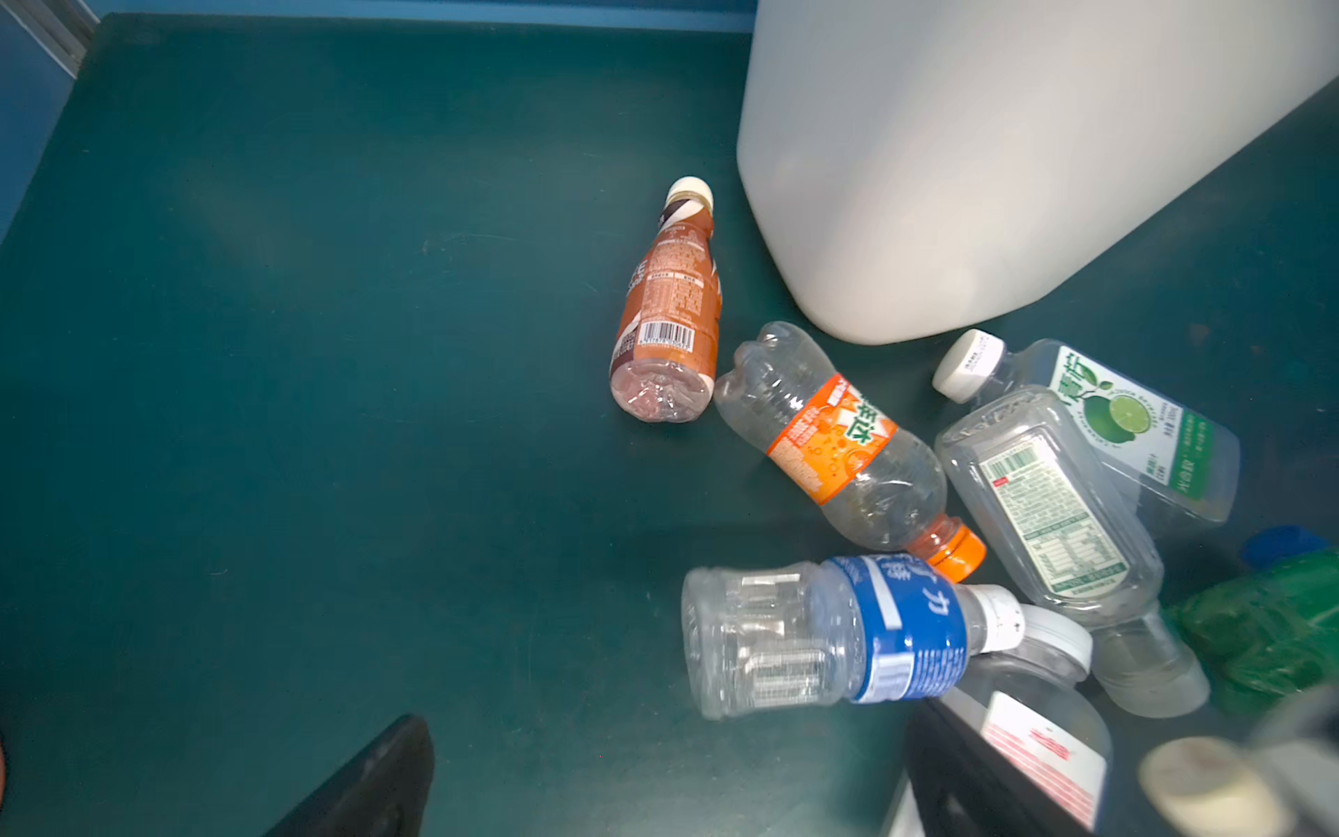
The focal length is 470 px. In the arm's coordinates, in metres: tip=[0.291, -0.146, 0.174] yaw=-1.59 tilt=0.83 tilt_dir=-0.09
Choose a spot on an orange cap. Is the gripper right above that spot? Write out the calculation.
Orange cap: at (959, 556)
Spot straight below the gripper: (630, 668)
Gap right in the picture ~ 0.162 m
Gap up in the picture ~ 0.049 m
Picture right, in the arm's axes = (cos(yaw), sin(yaw)) = (cos(-1.59), sin(-1.59)) = (-0.019, -1.000)
Picture up, in the arm's axes = (-sin(yaw), cos(yaw)) = (1.000, -0.019)
Move = gap right * picture right + gap up * picture up = 0.162 * (-0.019, -1.000) + 0.049 * (1.000, -0.019) = (0.046, -0.163) m
Goal = tip + move = (0.291, -0.146) + (0.046, -0.163) = (0.337, -0.309) m
Distance to move = sqrt(0.046**2 + (-0.163)**2) = 0.169 m
Lined up (within 0.02 m)? 0.169 >= 0.02, so no
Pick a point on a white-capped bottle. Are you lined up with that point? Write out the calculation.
White-capped bottle: at (1062, 530)
Spot straight below the gripper: (630, 668)
Gap right in the picture ~ 0.205 m
Gap up in the picture ~ 0.059 m
Picture right, in the arm's axes = (cos(yaw), sin(yaw)) = (cos(-1.59), sin(-1.59)) = (-0.019, -1.000)
Picture up, in the arm's axes = (-sin(yaw), cos(yaw)) = (1.000, -0.019)
Move = gap right * picture right + gap up * picture up = 0.205 * (-0.019, -1.000) + 0.059 * (1.000, -0.019) = (0.055, -0.206) m
Goal = tip + move = (0.291, -0.146) + (0.055, -0.206) = (0.346, -0.352) m
Distance to move = sqrt(0.055**2 + (-0.206)**2) = 0.213 m
Lined up (within 0.02 m)? 0.213 >= 0.02, so no
